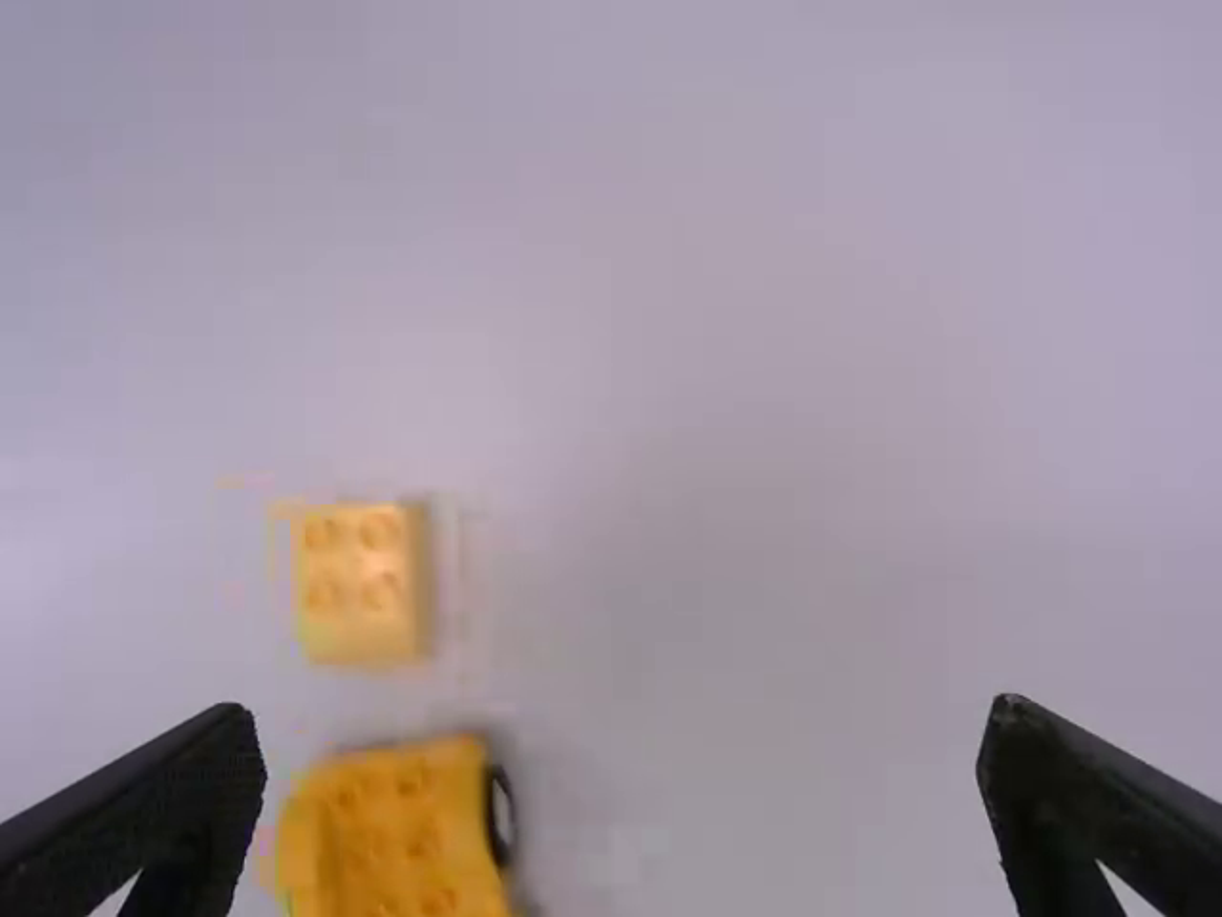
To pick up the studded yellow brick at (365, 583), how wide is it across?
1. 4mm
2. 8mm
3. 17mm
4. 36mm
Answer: 4.
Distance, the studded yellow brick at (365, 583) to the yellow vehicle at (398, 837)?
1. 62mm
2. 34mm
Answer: 1.
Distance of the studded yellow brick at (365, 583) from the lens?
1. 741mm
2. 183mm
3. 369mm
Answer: 2.
